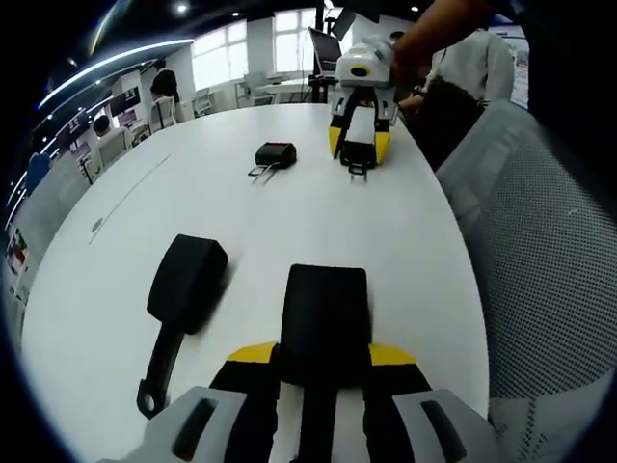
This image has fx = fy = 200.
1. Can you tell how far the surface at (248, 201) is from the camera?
22 centimetres
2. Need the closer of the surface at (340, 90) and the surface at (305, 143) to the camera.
the surface at (340, 90)
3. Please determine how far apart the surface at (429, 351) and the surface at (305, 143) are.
35 centimetres
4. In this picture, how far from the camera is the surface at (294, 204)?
22 centimetres
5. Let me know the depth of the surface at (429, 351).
12 centimetres
